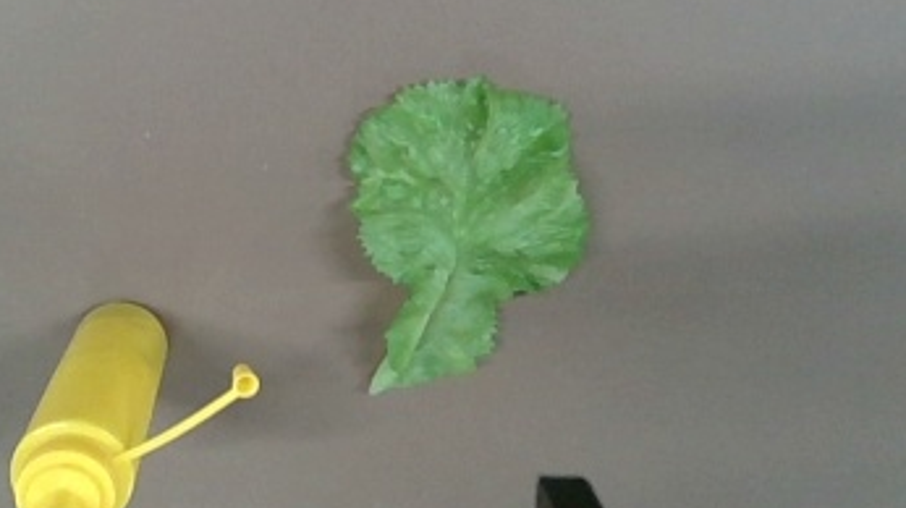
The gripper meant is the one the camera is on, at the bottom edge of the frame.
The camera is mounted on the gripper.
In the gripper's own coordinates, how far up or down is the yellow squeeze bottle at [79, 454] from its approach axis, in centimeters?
down: 8.6
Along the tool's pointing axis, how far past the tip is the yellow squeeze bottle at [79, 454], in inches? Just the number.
8.1
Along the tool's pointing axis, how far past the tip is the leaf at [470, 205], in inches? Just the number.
13.2
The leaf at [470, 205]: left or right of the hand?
right
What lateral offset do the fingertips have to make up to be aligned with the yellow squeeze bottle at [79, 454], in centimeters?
left: 7.6
